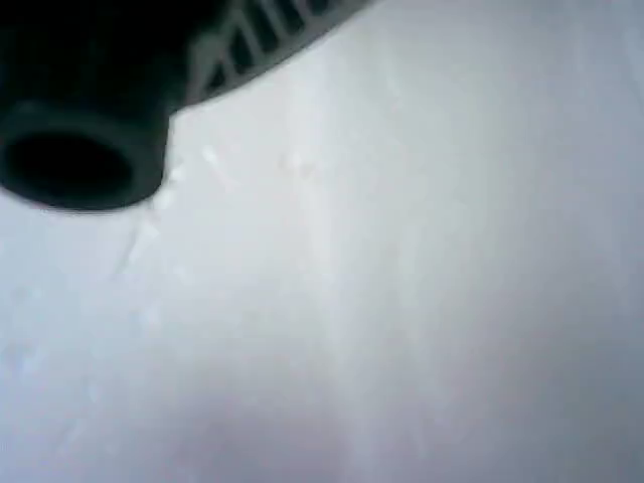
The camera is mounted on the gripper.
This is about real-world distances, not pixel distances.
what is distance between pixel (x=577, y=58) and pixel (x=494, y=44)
35 mm

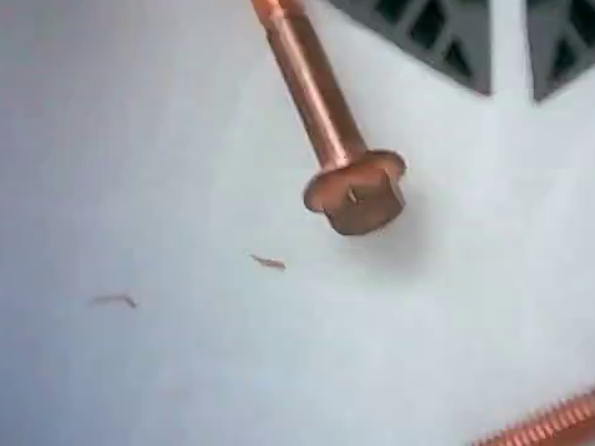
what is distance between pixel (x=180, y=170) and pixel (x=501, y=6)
145 mm

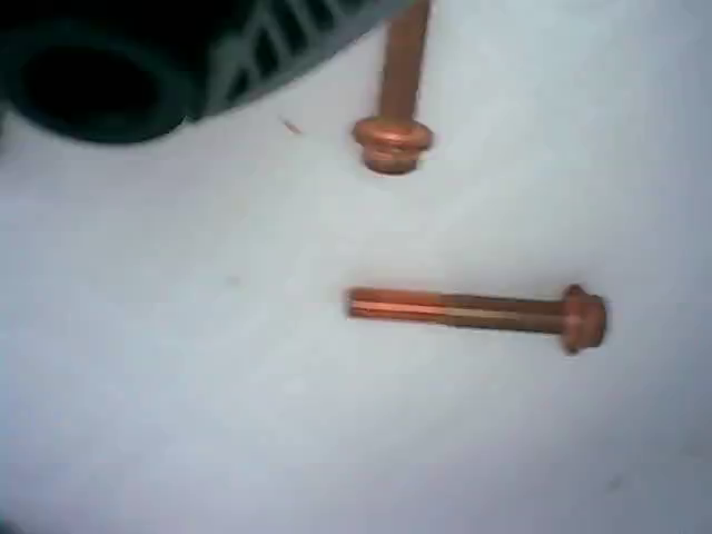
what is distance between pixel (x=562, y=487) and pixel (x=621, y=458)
29 mm

